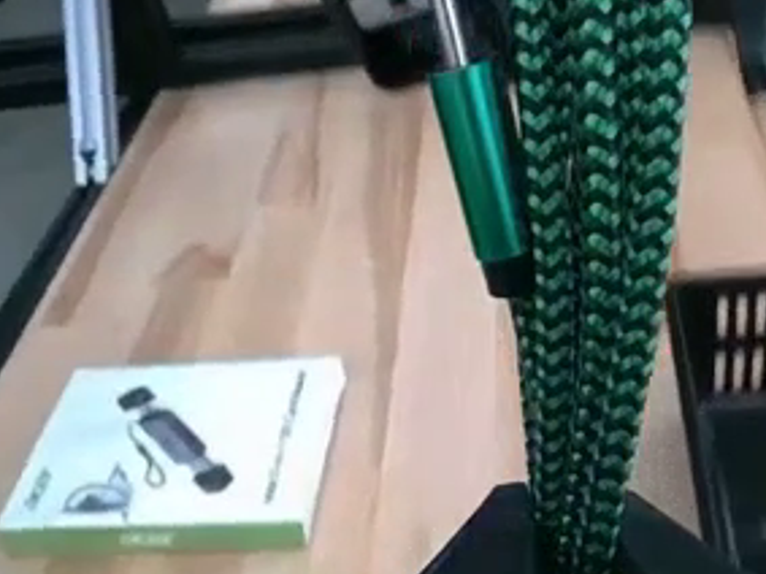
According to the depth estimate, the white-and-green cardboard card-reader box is 333 mm from the camera.
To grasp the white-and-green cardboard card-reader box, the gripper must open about 117 mm.
